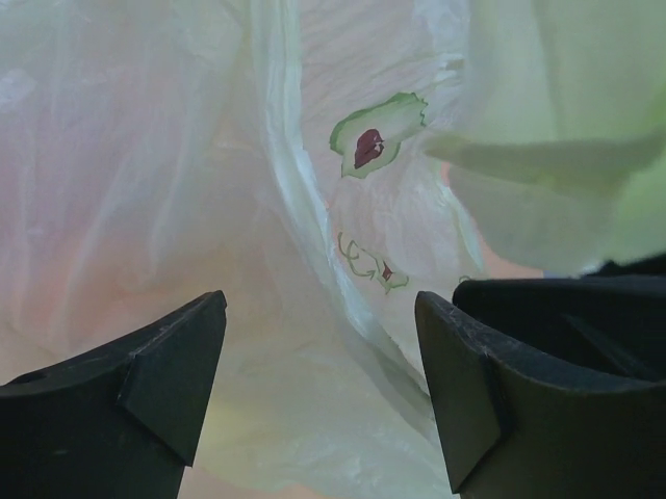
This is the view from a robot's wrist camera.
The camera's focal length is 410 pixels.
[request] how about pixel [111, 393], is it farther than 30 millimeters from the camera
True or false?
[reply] true
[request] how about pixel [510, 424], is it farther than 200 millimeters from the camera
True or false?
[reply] false
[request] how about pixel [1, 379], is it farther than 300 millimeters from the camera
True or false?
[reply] false
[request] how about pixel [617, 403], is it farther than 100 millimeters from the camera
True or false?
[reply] false
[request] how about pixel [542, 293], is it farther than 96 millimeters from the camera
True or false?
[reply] true
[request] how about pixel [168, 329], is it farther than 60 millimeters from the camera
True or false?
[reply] true
